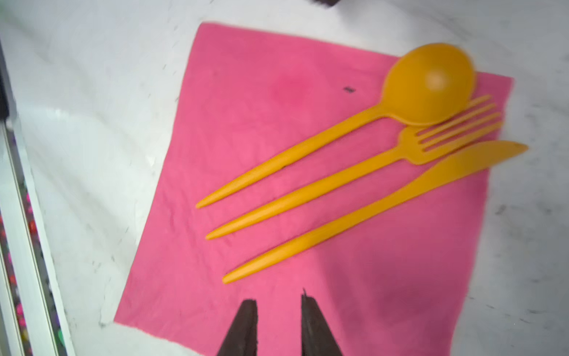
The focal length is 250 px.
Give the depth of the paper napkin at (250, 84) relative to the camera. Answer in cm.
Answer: 16.3 centimetres
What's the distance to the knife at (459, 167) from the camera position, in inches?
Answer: 5.7 inches
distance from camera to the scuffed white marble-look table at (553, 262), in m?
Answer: 0.141 metres
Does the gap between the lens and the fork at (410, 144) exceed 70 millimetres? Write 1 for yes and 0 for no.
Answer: 1
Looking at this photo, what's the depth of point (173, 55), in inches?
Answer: 6.9 inches
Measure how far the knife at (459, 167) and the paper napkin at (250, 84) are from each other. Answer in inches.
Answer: 5.3 inches
